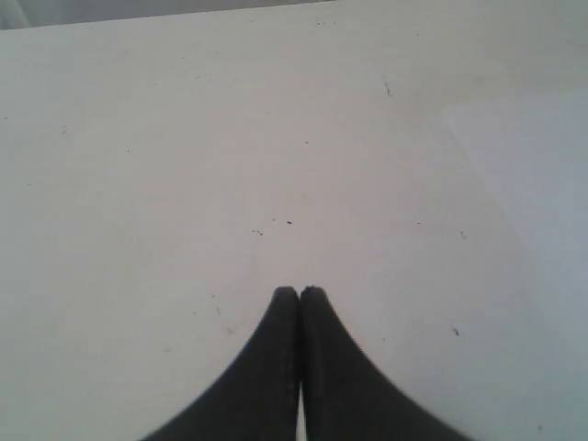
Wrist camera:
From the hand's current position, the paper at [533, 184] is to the right.
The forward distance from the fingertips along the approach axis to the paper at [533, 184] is twenty-one centimetres.
